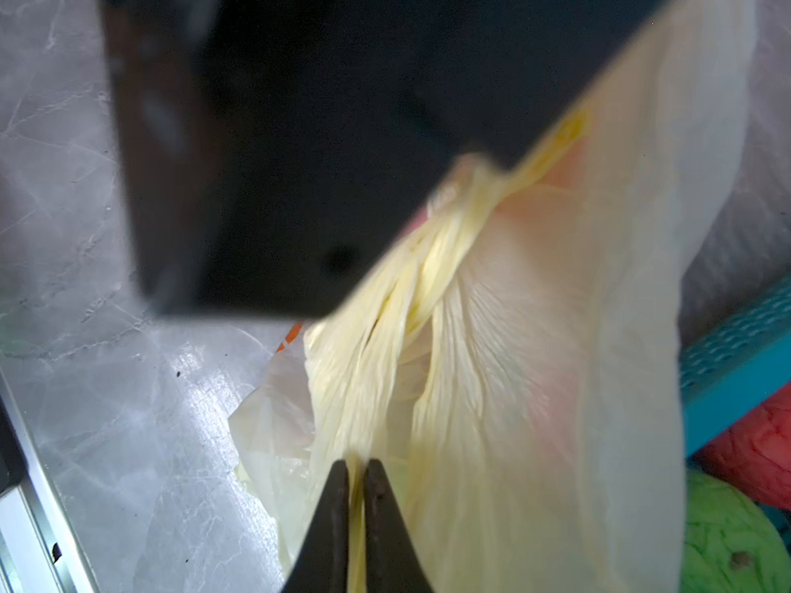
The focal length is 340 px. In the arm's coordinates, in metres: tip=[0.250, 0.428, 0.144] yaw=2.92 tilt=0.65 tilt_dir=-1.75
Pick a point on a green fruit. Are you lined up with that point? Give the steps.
Green fruit: pixel (734, 550)
Spot straight below the gripper: (359, 479)
Gap right in the picture ≈ 0.165 m
Gap up in the picture ≈ -0.046 m
Picture right, in the arm's axes = (cos(yaw), sin(yaw)) = (cos(2.92), sin(2.92)) = (-0.976, 0.220)
Picture up, in the arm's axes = (-sin(yaw), cos(yaw)) = (-0.220, -0.976)
Move = gap right × picture right + gap up × picture up = 0.165 × (-0.976, 0.220) + (-0.046) × (-0.220, -0.976) = (-0.151, 0.081) m
Goal = tip + move = (0.250, 0.428) + (-0.151, 0.081) = (0.099, 0.509) m
Length of the move = √((-0.151)² + 0.081²) = 0.171 m
Lined up (within 0.02 m)? 0.171 ≥ 0.02, so no
